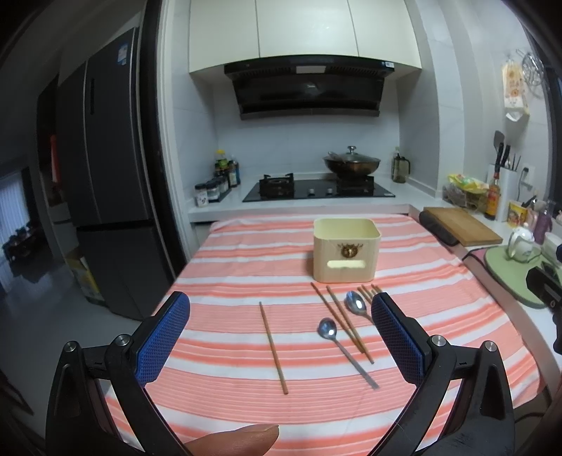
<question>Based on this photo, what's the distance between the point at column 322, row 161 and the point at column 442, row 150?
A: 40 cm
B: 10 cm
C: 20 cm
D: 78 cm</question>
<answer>D</answer>
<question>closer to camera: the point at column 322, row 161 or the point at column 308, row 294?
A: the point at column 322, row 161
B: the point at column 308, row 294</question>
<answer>B</answer>
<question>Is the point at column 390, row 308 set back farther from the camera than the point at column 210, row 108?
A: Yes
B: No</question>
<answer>B</answer>
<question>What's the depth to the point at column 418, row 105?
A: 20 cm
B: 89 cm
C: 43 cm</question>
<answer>B</answer>
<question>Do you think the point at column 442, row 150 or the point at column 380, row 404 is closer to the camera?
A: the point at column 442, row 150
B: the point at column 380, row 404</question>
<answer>B</answer>
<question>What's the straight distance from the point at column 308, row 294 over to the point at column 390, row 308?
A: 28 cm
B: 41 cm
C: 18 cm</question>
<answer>B</answer>
